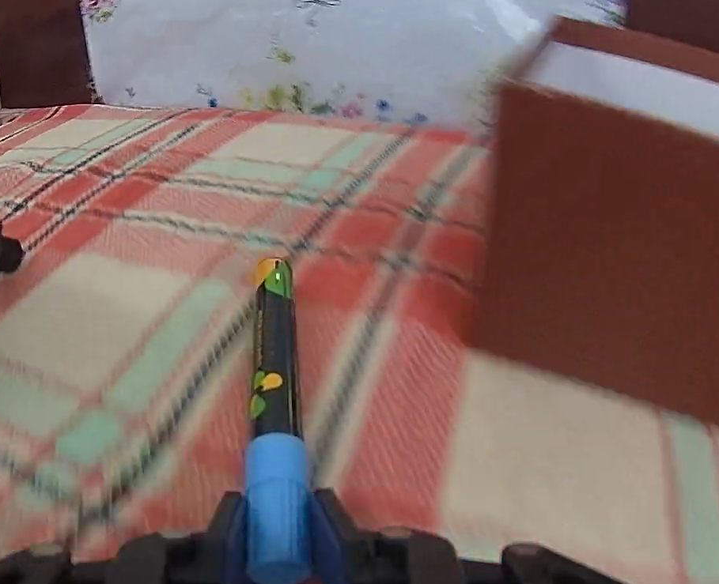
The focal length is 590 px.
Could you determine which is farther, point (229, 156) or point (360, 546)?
point (229, 156)

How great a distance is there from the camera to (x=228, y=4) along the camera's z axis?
0.445m

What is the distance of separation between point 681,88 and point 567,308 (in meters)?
0.183

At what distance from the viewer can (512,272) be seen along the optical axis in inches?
7.59

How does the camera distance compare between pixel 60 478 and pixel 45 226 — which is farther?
pixel 45 226

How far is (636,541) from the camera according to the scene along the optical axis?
0.481 feet

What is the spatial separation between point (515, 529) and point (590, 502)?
0.091 feet

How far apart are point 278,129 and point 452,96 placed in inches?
5.33

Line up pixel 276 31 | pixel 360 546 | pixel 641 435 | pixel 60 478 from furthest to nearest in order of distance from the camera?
pixel 276 31 > pixel 641 435 > pixel 60 478 > pixel 360 546

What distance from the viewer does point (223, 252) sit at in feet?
0.876

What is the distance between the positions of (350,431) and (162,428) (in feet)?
0.195

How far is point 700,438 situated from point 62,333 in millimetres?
249

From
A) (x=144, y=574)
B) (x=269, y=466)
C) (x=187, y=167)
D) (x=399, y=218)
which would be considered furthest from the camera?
(x=187, y=167)

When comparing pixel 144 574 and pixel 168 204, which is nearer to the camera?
pixel 144 574

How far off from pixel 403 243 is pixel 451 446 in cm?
12.1

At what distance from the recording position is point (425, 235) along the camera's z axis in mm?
282

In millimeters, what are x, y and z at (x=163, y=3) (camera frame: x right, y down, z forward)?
(-163, -262, 459)

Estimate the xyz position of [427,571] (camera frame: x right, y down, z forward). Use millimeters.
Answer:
(11, 42, 81)

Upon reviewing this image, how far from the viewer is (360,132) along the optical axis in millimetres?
406

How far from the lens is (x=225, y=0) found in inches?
17.49

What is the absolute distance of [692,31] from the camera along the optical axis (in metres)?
0.347

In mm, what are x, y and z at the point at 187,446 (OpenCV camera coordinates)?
(-52, 46, 169)

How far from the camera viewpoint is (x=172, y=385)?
19.2 cm
